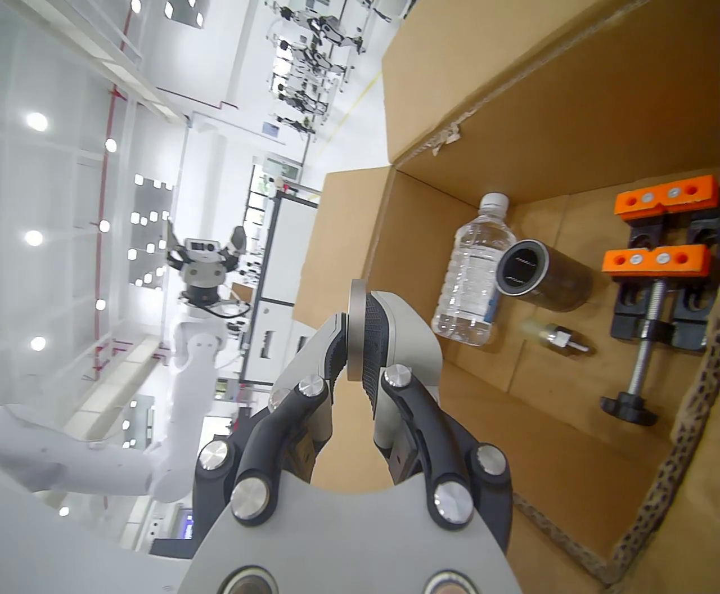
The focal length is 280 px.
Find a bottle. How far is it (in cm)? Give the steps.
Location: (468, 297)
Endpoints: (457, 341), (498, 193)
Span in pixels = √((498 - 457)² + (341 - 193)²) = 154 px
True span ≈ 18.0 cm
Depth = focal length · true span / span in pixels = 280 · 18.0 / 154 = 32.7 cm
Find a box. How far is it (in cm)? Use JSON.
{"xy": [561, 106], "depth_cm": 17.1}
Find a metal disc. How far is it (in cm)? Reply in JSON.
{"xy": [358, 324], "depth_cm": 12.8}
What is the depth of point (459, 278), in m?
0.33
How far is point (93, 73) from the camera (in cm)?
385.2
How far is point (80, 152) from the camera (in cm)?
408.3
